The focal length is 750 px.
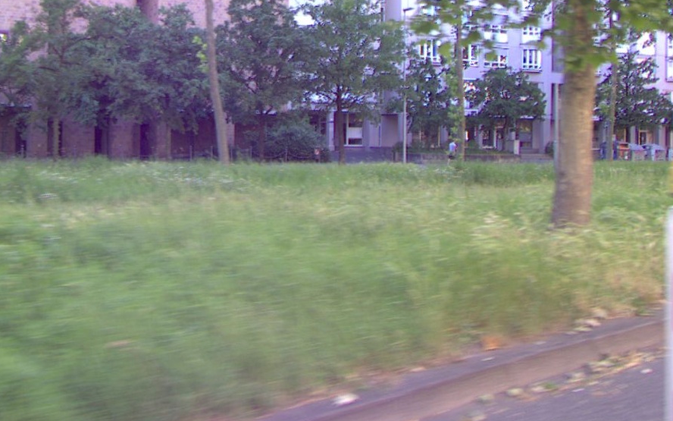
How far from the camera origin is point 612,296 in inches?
258

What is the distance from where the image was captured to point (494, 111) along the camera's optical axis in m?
60.1

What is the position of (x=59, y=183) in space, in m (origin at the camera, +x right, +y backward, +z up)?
(-5.54, -14.31, 0.46)

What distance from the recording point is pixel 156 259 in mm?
5410

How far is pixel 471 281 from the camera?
568 centimetres

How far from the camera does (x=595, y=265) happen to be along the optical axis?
284 inches

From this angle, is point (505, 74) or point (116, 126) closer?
point (116, 126)

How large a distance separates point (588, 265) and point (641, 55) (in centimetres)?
6442

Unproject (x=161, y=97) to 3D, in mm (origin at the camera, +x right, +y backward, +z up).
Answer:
(-8162, -34011, 5062)

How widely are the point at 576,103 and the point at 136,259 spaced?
561cm

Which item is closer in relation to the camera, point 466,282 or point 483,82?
point 466,282

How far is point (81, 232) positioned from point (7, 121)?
144 feet

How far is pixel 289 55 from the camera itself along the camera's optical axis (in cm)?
3612

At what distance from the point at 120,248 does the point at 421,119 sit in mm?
48668

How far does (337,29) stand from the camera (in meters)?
40.4

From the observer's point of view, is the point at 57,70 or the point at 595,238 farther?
the point at 57,70

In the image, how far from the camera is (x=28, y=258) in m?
5.03

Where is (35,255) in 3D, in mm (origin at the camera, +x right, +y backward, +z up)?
(-2036, -4857, -307)

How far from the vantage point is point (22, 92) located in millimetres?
42971

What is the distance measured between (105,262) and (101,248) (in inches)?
10.7

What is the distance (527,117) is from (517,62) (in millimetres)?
6155

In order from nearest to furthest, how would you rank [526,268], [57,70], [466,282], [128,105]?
[466,282] → [526,268] → [57,70] → [128,105]

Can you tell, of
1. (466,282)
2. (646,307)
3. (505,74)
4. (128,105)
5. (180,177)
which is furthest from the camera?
(505,74)
